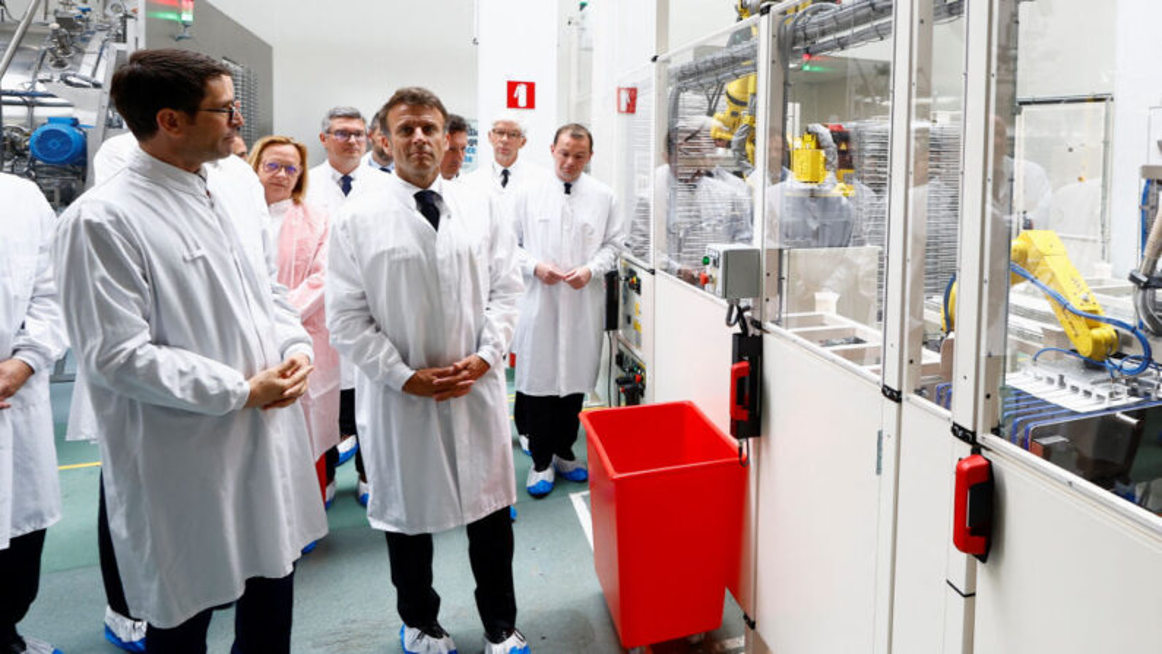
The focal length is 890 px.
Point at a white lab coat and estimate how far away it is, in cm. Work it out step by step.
Location: (184, 384)
Edges: (141, 151), (219, 603)
Size in the image = √((219 - 141)² + (603 - 151)²) = 459 px
Actual size ≈ 113.0 cm
Depth = focal length · actual size / size in the image = 890 · 113.0 / 459 = 219.1 cm
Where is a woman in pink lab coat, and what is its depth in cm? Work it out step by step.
Location: (303, 277)
Edges: (279, 136), (326, 493)
Size in the image = √((326 - 279)² + (493 - 136)²) = 360 px
Actual size ≈ 141.3 cm
Depth = focal length · actual size / size in the image = 890 · 141.3 / 360 = 349.3 cm
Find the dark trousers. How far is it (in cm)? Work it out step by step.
Location: (108, 558)
Edges: (98, 476), (120, 613)
Size in the image = √((120 - 98)² + (613 - 476)²) = 139 px
Actual size ≈ 43.4 cm
Depth = focal length · actual size / size in the image = 890 · 43.4 / 139 = 277.9 cm
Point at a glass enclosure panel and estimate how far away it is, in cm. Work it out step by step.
Location: (706, 154)
Edges: (692, 283), (721, 34)
Size in the image = √((721 - 692)² + (283 - 34)²) = 251 px
Actual size ≈ 96.7 cm
Depth = focal length · actual size / size in the image = 890 · 96.7 / 251 = 342.9 cm
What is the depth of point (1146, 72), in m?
2.158
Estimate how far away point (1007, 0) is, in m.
1.794
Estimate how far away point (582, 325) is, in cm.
432.5
